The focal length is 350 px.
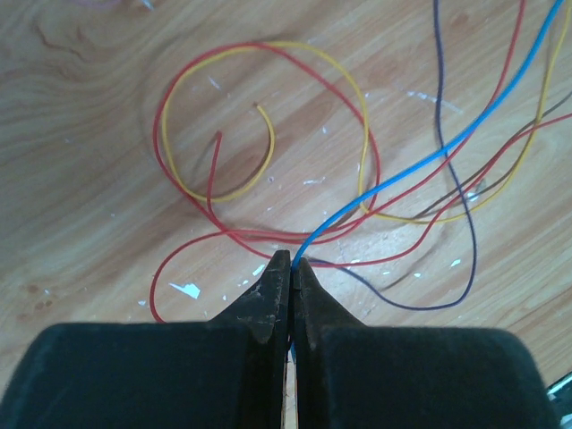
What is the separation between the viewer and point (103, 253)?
0.194 meters

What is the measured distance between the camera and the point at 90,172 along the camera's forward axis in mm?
183

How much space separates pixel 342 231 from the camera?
0.678ft

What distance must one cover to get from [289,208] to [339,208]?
2.9 cm

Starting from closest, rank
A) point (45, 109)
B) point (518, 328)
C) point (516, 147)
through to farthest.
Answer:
point (45, 109) < point (516, 147) < point (518, 328)

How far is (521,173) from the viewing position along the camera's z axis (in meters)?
0.210

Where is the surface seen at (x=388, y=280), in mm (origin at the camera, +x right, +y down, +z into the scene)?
(64, 41, 218)

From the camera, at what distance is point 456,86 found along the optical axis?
0.193 metres

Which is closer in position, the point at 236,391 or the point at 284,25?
the point at 236,391

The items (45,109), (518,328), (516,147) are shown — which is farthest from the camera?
(518,328)

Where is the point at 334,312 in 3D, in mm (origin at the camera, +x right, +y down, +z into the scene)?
(12, 24, 85)

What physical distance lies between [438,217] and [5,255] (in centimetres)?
24.6

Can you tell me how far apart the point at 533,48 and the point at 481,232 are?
0.109 m

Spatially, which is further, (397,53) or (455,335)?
(397,53)

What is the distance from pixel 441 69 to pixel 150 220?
180 millimetres

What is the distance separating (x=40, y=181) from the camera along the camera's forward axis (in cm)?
18.1

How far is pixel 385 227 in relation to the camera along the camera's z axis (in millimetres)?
209

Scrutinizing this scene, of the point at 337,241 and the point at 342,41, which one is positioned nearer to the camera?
the point at 342,41

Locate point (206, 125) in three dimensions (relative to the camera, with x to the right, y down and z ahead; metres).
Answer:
(-0.042, -0.046, 0.184)

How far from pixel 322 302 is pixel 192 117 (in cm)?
13.0

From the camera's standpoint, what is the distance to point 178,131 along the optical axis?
183 mm

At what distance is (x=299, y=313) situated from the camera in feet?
0.276

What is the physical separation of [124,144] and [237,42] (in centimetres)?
7.8
